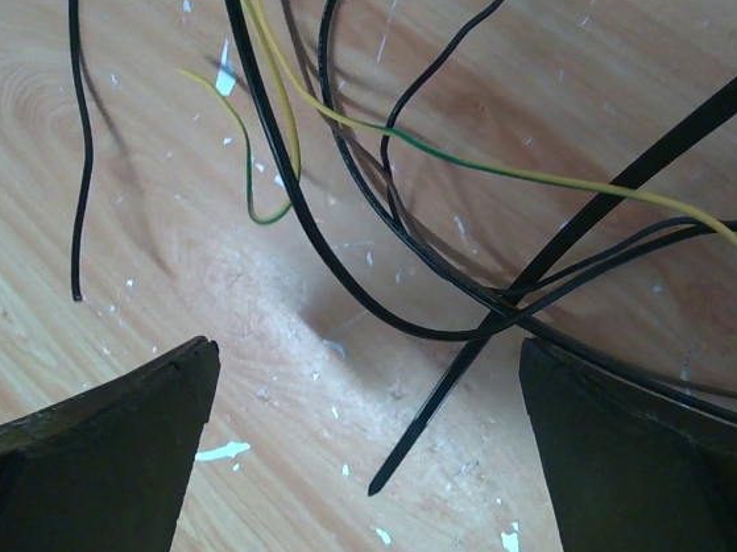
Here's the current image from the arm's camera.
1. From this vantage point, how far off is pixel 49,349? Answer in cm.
Maybe 22.0 centimetres.
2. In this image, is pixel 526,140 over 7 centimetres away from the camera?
Yes
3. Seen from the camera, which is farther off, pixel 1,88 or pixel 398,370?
My answer is pixel 1,88.
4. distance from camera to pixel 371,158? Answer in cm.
I'd estimate 16.0 centimetres.
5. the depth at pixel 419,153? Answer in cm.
15.4 centimetres or so.
